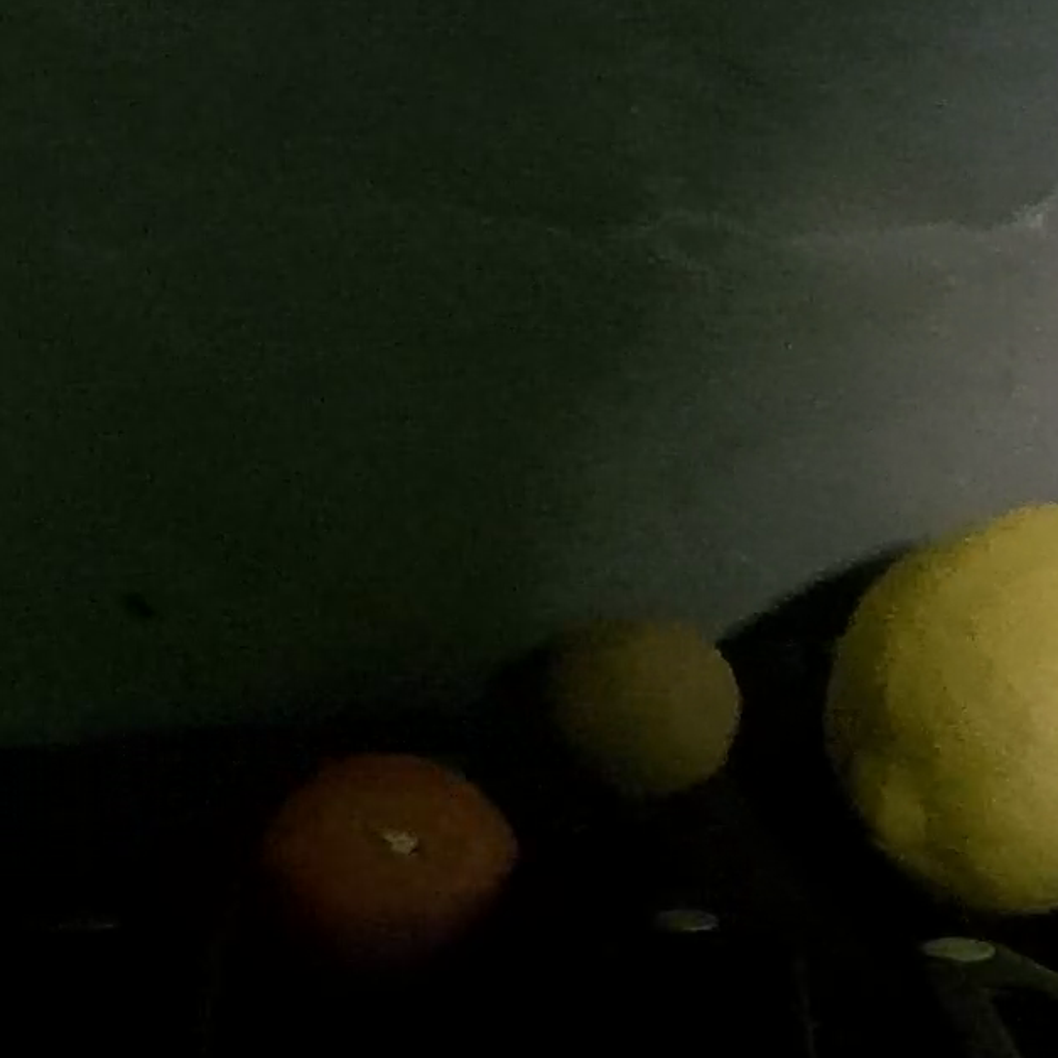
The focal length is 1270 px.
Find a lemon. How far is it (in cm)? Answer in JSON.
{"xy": [1026, 680], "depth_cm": 13.8}
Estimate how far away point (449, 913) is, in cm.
11.4
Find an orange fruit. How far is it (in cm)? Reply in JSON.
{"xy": [388, 847], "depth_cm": 11.6}
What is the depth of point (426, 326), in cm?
13.5
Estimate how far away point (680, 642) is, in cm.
17.1
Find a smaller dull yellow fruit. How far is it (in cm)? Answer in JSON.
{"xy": [642, 702], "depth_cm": 16.7}
